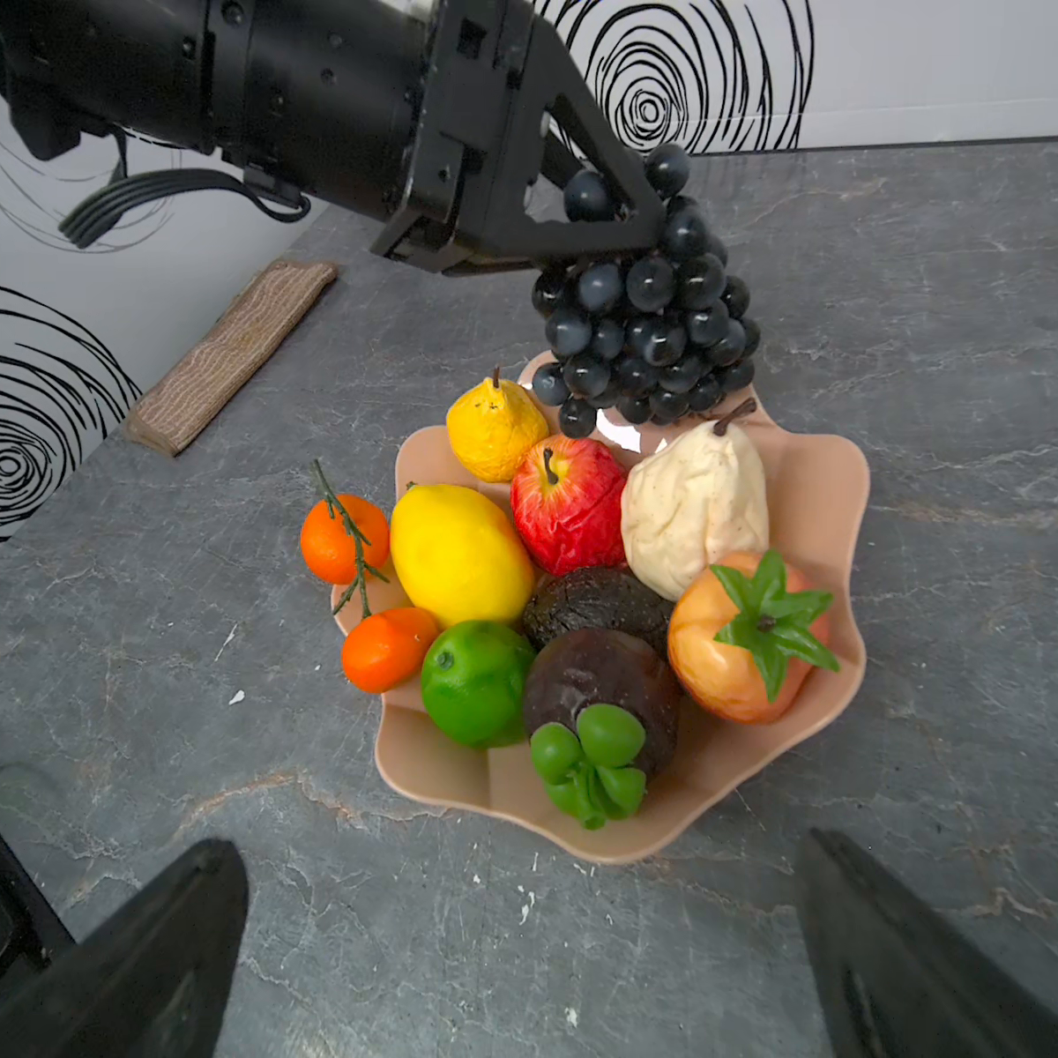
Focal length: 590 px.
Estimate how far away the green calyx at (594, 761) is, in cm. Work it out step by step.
Actual size: about 3.4 cm
Endpoints: (577, 719), (619, 819)
Size in pixels = sqrt((619 - 577)^2 + (819 - 719)^2) = 108 px
Depth = focal length * actual size / size in pixels = 590 * 3.4 / 108 = 18.6 cm
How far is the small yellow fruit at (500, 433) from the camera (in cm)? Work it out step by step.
Actual size: about 4.4 cm
Endpoints: (463, 396), (522, 455)
Size in pixels = sqrt((522 - 463)^2 + (455 - 396)^2) = 83 px
Depth = focal length * actual size / size in pixels = 590 * 4.4 / 83 = 31.3 cm
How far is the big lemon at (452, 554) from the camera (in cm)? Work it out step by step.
Actual size: about 6.4 cm
Endpoints: (393, 559), (525, 550)
Size in pixels = sqrt((525 - 393)^2 + (559 - 550)^2) = 132 px
Depth = focal length * actual size / size in pixels = 590 * 6.4 / 132 = 28.6 cm
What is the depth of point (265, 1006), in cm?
27.1
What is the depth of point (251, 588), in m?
0.423
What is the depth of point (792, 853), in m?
0.242
